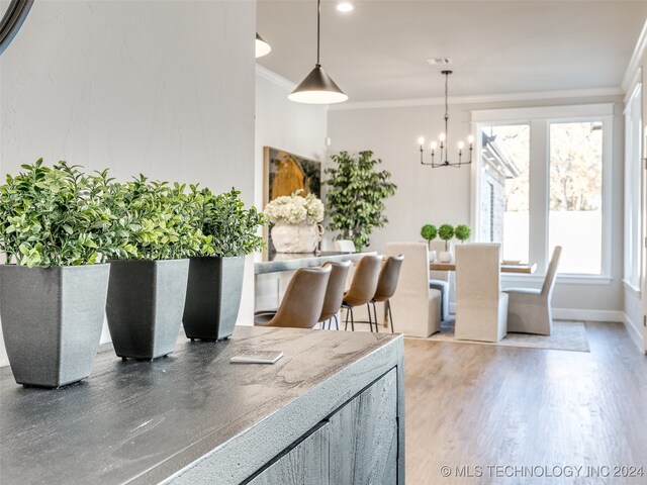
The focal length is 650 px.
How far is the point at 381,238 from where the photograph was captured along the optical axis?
8922mm

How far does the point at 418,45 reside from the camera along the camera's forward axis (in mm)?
6082

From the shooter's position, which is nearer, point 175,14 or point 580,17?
point 175,14

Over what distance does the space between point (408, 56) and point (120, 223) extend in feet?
19.0

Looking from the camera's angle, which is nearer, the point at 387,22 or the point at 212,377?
the point at 212,377

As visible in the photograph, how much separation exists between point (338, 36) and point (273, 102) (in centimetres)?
174

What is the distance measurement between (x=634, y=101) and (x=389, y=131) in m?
3.01

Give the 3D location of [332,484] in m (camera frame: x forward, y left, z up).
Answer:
(1.01, -0.01, -0.38)

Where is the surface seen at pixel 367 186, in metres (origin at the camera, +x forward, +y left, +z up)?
(8.37, -0.57, 0.73)

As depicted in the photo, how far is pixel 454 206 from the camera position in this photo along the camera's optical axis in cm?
848

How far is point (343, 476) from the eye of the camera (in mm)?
1060

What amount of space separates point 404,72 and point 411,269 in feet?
7.26

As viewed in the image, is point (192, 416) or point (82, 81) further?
point (82, 81)

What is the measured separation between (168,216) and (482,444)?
2.61 meters

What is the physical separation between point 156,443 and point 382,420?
25.0 inches

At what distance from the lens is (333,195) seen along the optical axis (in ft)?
27.8

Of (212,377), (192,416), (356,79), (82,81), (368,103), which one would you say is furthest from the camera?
(368,103)

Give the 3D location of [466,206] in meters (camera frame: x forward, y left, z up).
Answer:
(8.41, -1.87, 0.47)

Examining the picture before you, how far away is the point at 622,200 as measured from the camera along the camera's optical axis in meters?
7.86

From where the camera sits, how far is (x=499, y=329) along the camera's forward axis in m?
6.44

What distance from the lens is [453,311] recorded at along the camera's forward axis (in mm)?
8555

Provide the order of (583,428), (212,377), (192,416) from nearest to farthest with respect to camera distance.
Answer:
(192,416), (212,377), (583,428)

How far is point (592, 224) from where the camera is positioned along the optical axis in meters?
8.07
